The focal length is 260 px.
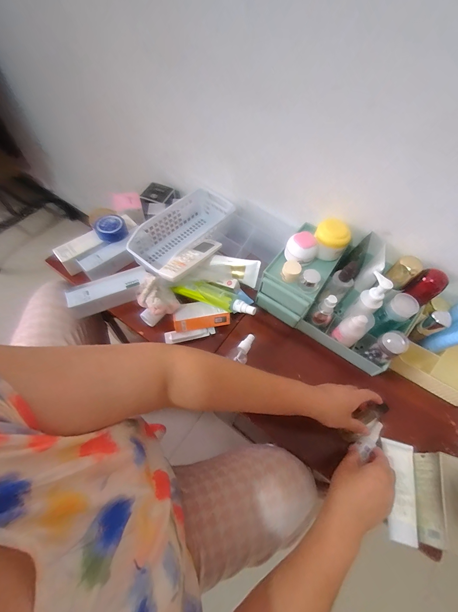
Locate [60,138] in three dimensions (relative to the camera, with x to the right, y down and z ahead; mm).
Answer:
(-578, -574, 892)

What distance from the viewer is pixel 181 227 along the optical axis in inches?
26.91

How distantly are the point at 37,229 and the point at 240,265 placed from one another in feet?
3.711

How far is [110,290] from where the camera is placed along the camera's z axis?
1.741ft

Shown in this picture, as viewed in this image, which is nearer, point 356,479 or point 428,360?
point 356,479

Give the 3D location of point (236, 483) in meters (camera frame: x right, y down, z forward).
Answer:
(0.012, 0.282, 0.413)

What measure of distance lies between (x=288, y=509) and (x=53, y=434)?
0.349 meters

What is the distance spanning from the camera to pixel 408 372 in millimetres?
514

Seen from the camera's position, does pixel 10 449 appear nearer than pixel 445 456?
Yes

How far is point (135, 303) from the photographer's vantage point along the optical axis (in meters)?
0.575

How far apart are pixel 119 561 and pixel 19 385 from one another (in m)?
0.185

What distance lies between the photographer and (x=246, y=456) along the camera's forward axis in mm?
459

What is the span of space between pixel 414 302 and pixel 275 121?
0.703 meters

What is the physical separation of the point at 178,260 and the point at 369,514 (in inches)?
19.52

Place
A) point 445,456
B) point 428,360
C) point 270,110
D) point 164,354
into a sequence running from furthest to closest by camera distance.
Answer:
1. point 270,110
2. point 428,360
3. point 445,456
4. point 164,354

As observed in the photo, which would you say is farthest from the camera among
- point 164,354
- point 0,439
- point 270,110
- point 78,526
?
point 270,110

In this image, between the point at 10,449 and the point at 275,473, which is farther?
the point at 275,473

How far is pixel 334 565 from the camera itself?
0.310 m

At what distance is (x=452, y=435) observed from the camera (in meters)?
0.462

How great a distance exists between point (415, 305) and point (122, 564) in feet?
1.723

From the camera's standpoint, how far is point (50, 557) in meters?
0.191

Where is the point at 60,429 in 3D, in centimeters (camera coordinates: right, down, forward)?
(-14.7, 10.8, 22.7)

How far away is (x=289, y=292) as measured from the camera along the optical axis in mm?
486
